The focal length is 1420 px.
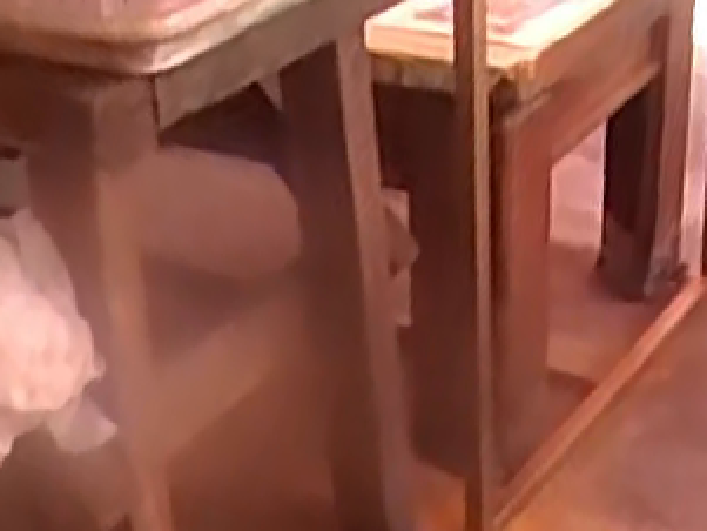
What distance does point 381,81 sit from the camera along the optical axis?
1.295 meters

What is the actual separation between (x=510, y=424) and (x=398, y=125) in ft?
1.086

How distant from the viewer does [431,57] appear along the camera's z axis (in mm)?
1276

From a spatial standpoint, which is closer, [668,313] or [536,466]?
[536,466]

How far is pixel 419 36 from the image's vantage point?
1287 millimetres

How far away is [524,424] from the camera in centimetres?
146.8

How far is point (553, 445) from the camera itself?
1484 mm

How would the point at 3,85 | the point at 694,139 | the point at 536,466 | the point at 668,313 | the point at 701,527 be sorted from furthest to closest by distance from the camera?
the point at 694,139
the point at 668,313
the point at 536,466
the point at 701,527
the point at 3,85

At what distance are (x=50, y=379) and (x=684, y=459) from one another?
31.41 inches

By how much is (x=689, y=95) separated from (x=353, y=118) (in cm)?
90.5

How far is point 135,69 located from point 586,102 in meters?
0.751

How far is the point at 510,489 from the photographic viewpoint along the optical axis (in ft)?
4.620

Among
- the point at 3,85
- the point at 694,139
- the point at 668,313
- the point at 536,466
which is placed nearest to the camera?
the point at 3,85

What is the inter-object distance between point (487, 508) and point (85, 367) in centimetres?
59.9

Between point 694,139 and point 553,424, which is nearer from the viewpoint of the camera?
point 553,424

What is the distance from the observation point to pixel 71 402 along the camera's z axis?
34.67 inches

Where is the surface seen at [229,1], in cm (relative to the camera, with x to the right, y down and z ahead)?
(-6.7, -14.4, 76.3)

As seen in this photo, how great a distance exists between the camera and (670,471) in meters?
1.448

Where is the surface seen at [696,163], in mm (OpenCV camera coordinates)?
(492, -148, 2066)

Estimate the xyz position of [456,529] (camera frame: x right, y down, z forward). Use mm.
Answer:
(98, 251, 1374)

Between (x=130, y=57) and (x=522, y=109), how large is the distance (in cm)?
61.1

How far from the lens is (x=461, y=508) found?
1.389 metres

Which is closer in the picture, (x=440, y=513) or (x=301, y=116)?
(x=301, y=116)
